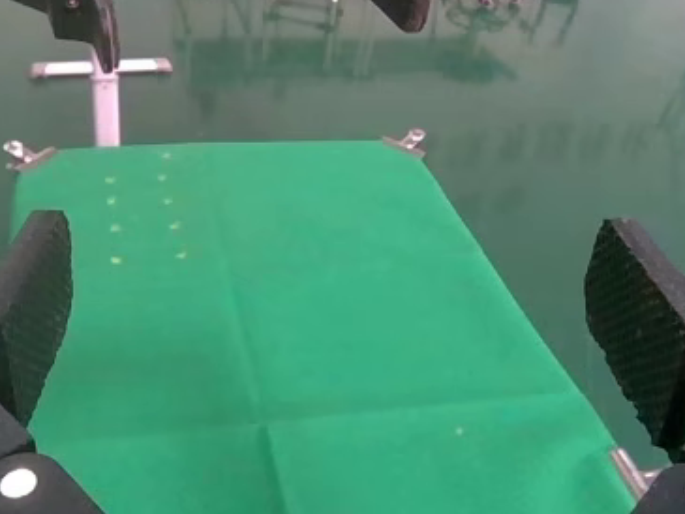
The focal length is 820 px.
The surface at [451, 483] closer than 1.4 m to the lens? Yes.
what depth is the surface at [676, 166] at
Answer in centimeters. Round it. About 269 cm.
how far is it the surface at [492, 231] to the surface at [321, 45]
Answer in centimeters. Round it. About 131 cm.
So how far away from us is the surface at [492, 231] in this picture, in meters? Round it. About 2.32 m.
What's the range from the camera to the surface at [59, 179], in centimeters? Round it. About 116 cm.
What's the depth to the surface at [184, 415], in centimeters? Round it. About 82 cm.
